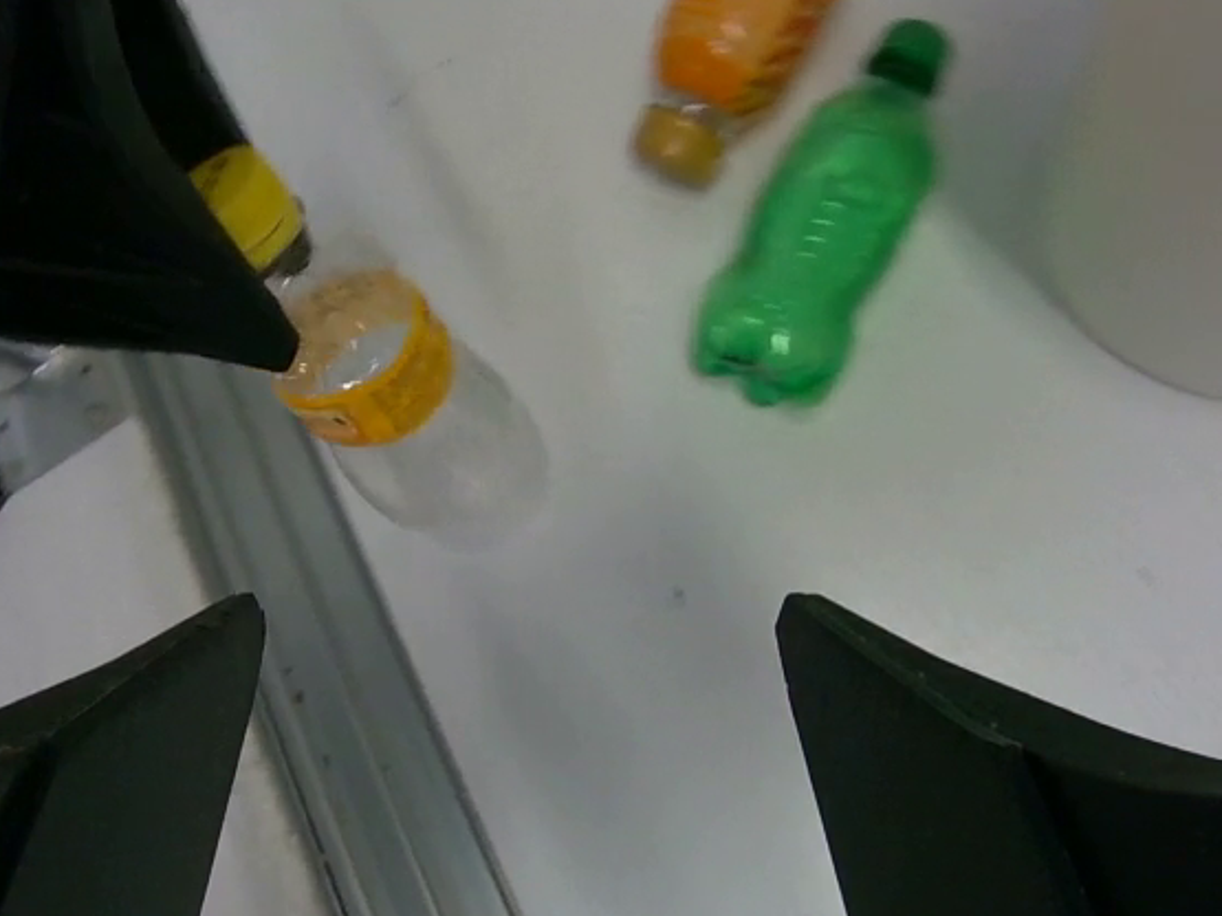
The distance from the green plastic bottle at x=833, y=214 to the orange bottle at x=745, y=14 is 89 mm.
The span of the green plastic bottle at x=833, y=214 along its longest direction is 160 mm.
Width-wise, the green plastic bottle at x=833, y=214 comes in at 55 mm.
